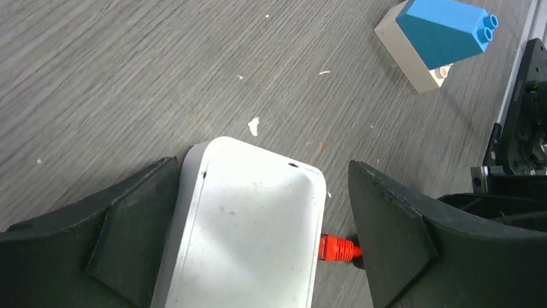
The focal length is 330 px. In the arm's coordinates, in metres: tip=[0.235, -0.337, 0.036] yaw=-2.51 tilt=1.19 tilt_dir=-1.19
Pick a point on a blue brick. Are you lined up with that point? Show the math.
Blue brick: pixel (448, 27)
Where the gripper would land if it went straight down: (262, 165)
Gap right in the image ≈ 0.122 m
Gap up in the image ≈ 0.093 m
Image right, in the arm's axes = (cos(yaw), sin(yaw)) = (cos(-2.51), sin(-2.51)) = (-0.807, -0.590)
Image up, in the arm's axes = (-sin(yaw), cos(yaw)) = (0.590, -0.807)
Move = gap right * image right + gap up * image up = 0.122 * (-0.807, -0.590) + 0.093 * (0.590, -0.807) = (-0.044, -0.147) m
New position = tip + move = (0.235, -0.337) + (-0.044, -0.147) = (0.191, -0.484) m
Distance to move = sqrt((-0.044)^2 + (-0.147)^2) = 0.153 m
Lined up (within 0.02 m)? 0.153 >= 0.02, so no
